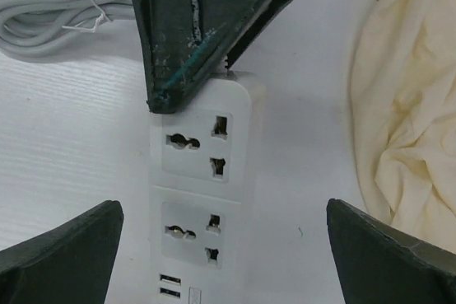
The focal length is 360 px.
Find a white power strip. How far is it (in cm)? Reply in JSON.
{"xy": [205, 139], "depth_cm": 15.5}
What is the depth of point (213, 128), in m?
0.153
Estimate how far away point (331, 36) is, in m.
0.346
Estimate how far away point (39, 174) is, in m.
0.270
